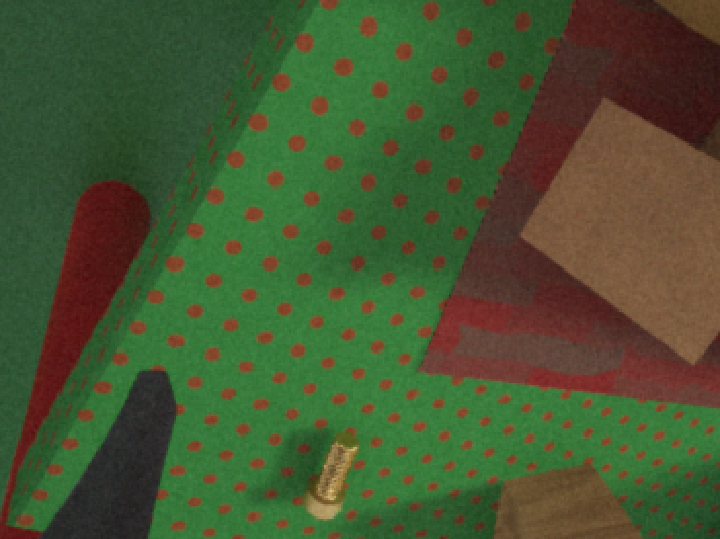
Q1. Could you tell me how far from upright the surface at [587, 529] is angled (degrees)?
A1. 0

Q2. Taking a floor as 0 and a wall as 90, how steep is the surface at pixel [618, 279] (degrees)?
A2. 62

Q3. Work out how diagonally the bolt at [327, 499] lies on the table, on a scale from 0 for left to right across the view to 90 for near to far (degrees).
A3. 71

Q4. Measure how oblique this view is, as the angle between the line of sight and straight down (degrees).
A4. 33

